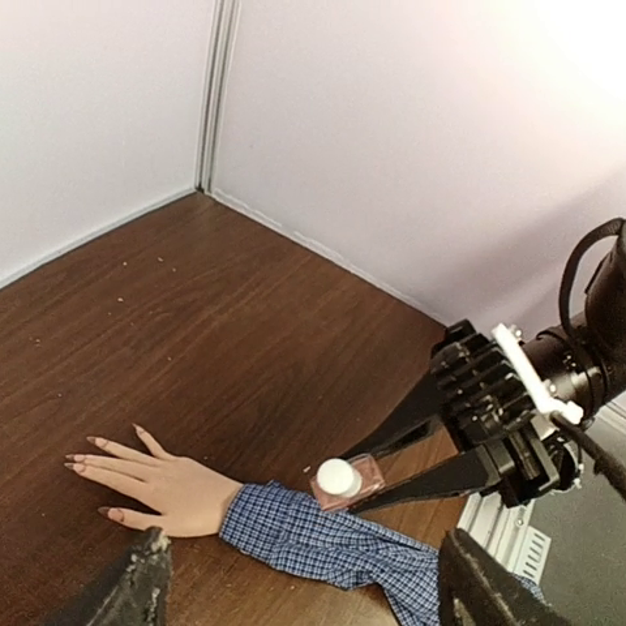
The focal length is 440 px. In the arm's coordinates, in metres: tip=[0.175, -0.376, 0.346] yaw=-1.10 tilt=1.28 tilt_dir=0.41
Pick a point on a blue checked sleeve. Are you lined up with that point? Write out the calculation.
Blue checked sleeve: at (277, 524)
Spot straight below the gripper: below the picture
Gap right in the picture ≈ 0.028 m
Gap up in the picture ≈ 0.121 m
Picture right, in the arm's axes = (cos(yaw), sin(yaw)) = (cos(-1.10), sin(-1.10)) = (0.454, -0.891)
Picture up, in the arm's axes = (-sin(yaw), cos(yaw)) = (0.891, 0.454)
Move = gap right · picture right + gap up · picture up = 0.028 · (0.454, -0.891) + 0.121 · (0.891, 0.454) = (0.121, 0.030) m
Target = tip + move = (0.175, -0.376) + (0.121, 0.030) = (0.296, -0.346) m
Distance to move = √(0.121² + 0.030²) = 0.125 m
Lined up (within 0.02 m)? 0.125 ≥ 0.02, so no
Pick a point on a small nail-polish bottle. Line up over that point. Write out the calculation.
Small nail-polish bottle: at (339, 483)
Spot straight below the gripper: below the picture
Gap right in the picture ≈ 0.029 m
Gap up in the picture ≈ 0.056 m
Picture right, in the arm's axes = (cos(yaw), sin(yaw)) = (cos(-1.10), sin(-1.10)) = (0.454, -0.891)
Picture up, in the arm's axes = (-sin(yaw), cos(yaw)) = (0.891, 0.454)
Move = gap right · picture right + gap up · picture up = 0.029 · (0.454, -0.891) + 0.056 · (0.891, 0.454) = (0.063, 0.000) m
Target = tip + move = (0.175, -0.376) + (0.063, 0.000) = (0.238, -0.376) m
Distance to move = √(0.063² + 0.000²) = 0.063 m
Already lined up (within 0.02 m)? 0.063 ≥ 0.02, so no
